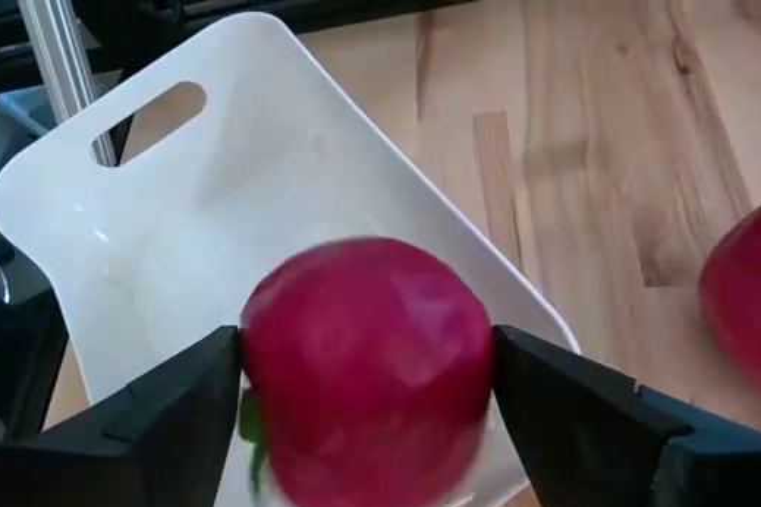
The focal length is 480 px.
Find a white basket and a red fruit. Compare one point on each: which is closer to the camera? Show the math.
White basket: at (217, 191), depth ≈ 24.1 cm
Red fruit: at (362, 374), depth ≈ 8.7 cm
Compare the depths: 8.7 < 24.1
Closer to the camera: red fruit
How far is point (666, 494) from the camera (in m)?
0.06
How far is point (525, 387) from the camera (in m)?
0.09
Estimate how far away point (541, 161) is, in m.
0.22
